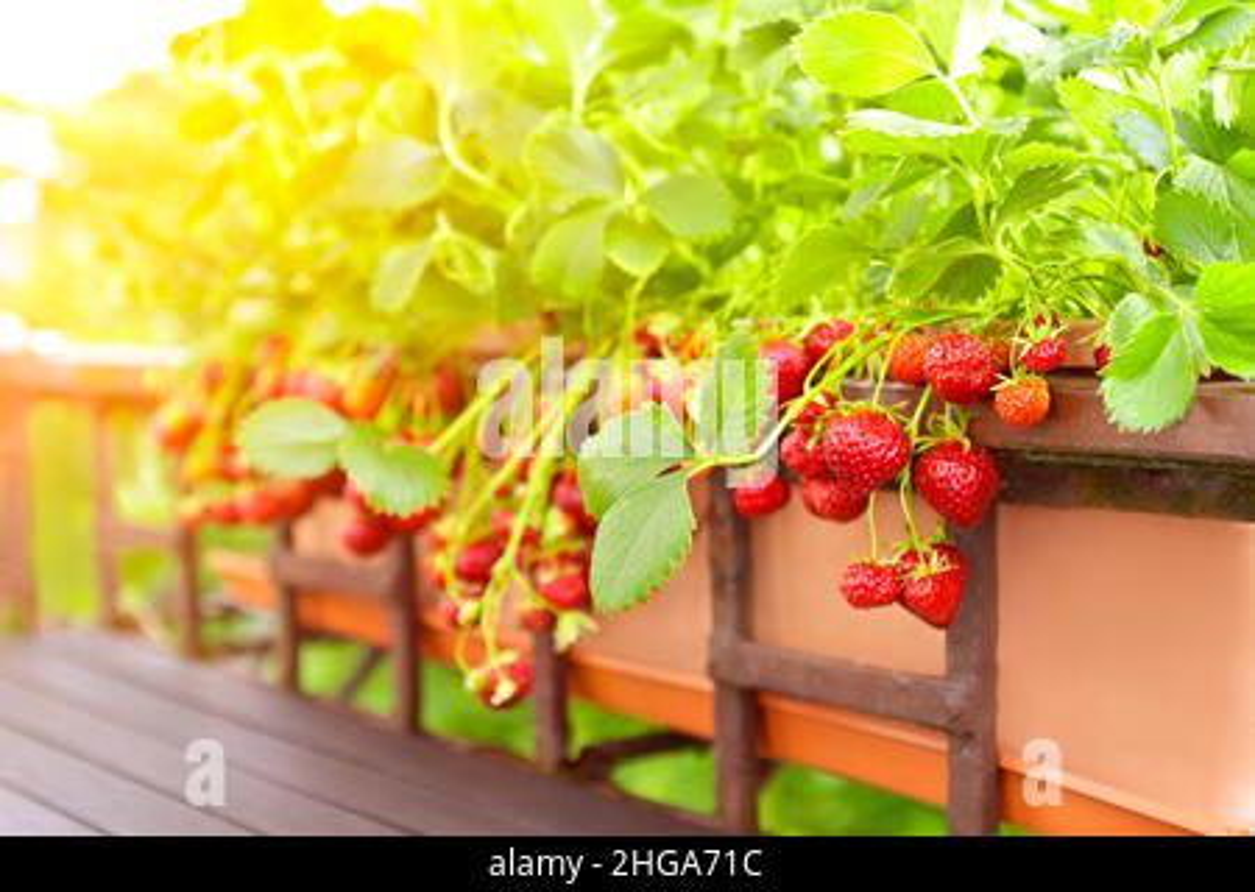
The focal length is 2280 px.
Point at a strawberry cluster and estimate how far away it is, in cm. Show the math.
Location: (882, 461)
Endpoints: (843, 321), (935, 625)
Apparent size = sqrt((935 - 843)^2 + (625 - 321)^2) = 318 px
Actual size ≈ 11.1 cm
Distance = focal length * actual size / apparent size = 2280 * 11.1 / 318 = 79.6 cm
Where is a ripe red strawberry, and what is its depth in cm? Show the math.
Location: (865, 450)
Endpoints: (824, 444), (910, 455)
Apparent size = sqrt((910 - 824)^2 + (455 - 444)^2) = 87 px
Actual size ≈ 3.0 cm
Distance = focal length * actual size / apparent size = 2280 * 3.0 / 87 = 78.6 cm
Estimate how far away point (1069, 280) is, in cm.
78.1
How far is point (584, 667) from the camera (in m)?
1.088
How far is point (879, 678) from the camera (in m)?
0.906
